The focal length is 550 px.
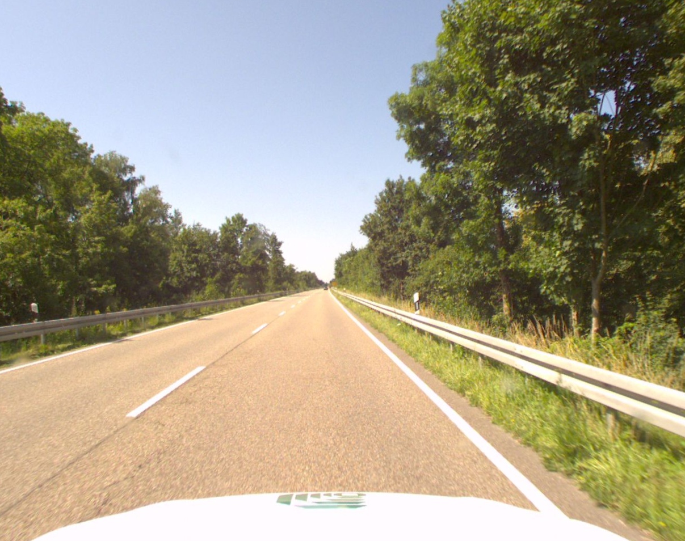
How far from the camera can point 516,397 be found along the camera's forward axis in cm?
629

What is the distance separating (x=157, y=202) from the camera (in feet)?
240

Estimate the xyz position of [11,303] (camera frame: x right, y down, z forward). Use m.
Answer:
(-13.95, 1.39, 22.40)

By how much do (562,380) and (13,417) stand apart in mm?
6392

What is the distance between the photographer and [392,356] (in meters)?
12.1

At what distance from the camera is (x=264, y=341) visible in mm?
15869

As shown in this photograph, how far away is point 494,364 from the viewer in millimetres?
8693

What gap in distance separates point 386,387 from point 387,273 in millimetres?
41896

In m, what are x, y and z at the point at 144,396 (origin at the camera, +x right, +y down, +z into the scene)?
(-2.89, 1.81, 7.80)

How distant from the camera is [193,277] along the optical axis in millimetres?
47500

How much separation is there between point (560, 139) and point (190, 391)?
29.2 feet

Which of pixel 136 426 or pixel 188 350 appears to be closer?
pixel 136 426

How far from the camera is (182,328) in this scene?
21472mm

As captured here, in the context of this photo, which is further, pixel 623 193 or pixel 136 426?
pixel 623 193

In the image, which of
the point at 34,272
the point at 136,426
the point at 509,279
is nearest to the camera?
the point at 136,426

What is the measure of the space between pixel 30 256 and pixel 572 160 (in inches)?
833

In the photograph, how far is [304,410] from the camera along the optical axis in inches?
267

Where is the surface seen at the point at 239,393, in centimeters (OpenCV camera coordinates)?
(-151, 177, 789)

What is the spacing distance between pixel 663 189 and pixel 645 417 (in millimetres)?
10955

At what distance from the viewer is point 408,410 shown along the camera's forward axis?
680 centimetres

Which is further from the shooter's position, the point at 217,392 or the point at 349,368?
the point at 349,368

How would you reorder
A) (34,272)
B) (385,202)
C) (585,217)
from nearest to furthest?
1. (585,217)
2. (34,272)
3. (385,202)

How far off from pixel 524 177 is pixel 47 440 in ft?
42.4
